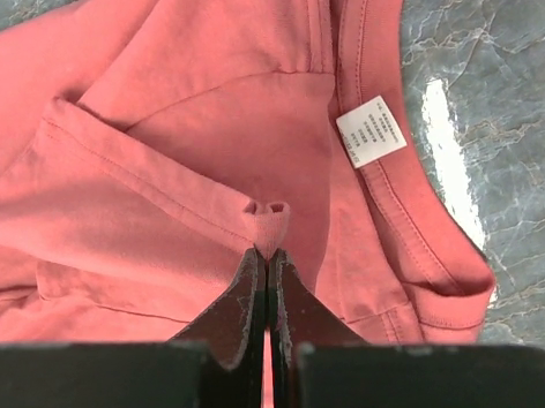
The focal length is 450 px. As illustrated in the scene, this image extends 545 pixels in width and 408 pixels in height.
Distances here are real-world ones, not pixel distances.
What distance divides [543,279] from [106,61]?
24.5 cm

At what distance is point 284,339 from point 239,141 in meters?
0.152

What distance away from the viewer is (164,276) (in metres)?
0.235

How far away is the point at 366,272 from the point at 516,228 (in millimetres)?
76

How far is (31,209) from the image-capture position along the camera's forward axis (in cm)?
25.8

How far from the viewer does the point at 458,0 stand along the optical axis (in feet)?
0.632

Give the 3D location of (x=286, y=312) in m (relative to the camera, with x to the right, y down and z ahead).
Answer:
(0.003, 0.022, 0.091)

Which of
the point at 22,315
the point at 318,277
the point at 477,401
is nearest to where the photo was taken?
the point at 477,401

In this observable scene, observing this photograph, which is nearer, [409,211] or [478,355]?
[478,355]

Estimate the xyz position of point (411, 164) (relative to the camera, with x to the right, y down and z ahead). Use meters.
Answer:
(0.067, -0.019, 0.215)

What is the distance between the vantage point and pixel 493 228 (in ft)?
0.723

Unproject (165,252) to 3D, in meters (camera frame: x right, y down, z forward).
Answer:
(-0.055, 0.025, 0.235)

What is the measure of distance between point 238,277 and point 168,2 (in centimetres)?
14.2

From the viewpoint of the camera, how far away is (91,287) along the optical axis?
28.1 cm

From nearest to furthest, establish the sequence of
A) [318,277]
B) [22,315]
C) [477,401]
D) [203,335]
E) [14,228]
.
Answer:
[477,401], [203,335], [318,277], [14,228], [22,315]

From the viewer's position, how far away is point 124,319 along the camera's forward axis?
0.286 meters

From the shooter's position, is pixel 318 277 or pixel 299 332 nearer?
pixel 299 332

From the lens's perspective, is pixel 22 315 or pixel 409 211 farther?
pixel 22 315

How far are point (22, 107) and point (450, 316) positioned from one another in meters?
0.256

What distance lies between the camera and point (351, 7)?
19.8 centimetres

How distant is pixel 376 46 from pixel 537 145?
86 millimetres

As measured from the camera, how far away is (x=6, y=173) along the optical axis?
26.4cm

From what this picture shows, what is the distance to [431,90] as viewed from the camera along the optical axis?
0.207 m
